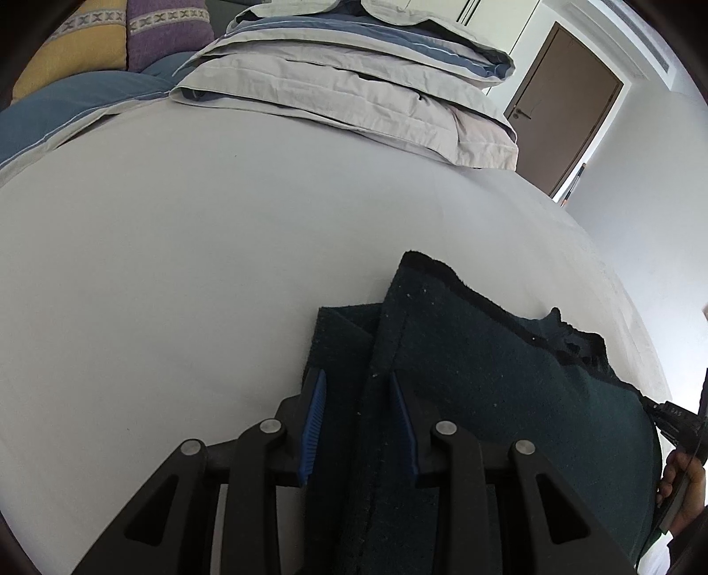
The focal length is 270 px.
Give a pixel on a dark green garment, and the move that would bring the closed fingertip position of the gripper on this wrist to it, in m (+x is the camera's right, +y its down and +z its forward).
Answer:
[486,388], offset (0.074, 0.011, 0.002)

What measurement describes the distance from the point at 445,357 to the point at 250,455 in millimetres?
104

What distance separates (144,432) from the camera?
7.7cm

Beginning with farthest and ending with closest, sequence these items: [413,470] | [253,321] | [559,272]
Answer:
[559,272] > [253,321] > [413,470]

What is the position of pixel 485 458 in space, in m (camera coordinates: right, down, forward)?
(0.038, 0.045, 0.064)

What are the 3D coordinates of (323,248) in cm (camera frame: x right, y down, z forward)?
(-2.1, -3.9, 18.1)

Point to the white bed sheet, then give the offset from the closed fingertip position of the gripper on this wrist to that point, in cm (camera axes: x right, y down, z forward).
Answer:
(221,273), offset (-7.5, -5.3, 1.0)

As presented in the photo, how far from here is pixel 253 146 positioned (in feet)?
0.85

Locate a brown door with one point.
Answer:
(566, 110)

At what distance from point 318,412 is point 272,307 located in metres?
0.07

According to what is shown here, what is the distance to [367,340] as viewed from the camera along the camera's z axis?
129 mm

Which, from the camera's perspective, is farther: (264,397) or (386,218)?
(386,218)

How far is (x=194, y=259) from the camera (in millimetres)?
140

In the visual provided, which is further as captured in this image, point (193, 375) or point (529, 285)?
point (529, 285)

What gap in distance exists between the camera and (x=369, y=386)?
111 mm

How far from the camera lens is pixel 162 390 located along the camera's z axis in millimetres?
92

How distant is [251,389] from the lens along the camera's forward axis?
0.11 metres

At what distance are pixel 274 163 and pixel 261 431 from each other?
259mm

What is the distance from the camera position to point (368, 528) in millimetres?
73

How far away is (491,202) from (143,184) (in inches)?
19.38
